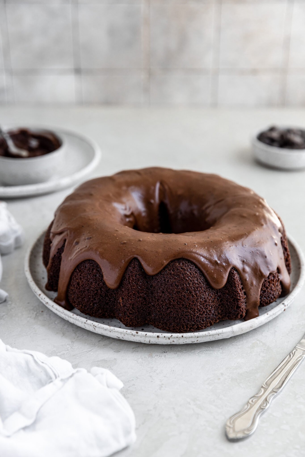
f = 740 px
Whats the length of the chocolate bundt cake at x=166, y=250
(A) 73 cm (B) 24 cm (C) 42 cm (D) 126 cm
B
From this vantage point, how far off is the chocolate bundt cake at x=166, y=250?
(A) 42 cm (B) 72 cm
B
